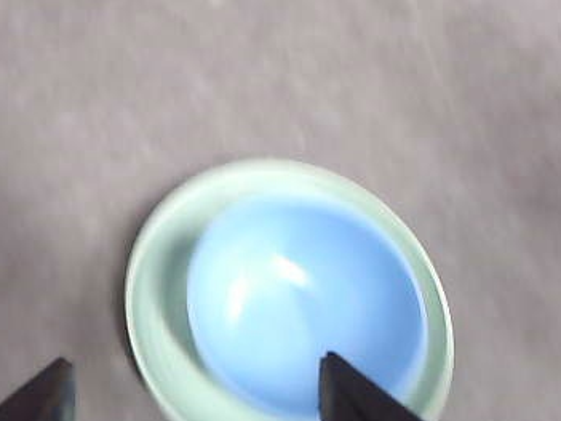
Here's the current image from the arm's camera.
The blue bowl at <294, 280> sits 34.8 cm from the gripper's fingertips.
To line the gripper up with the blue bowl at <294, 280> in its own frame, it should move 6.1 cm to the right and 13.9 cm down.
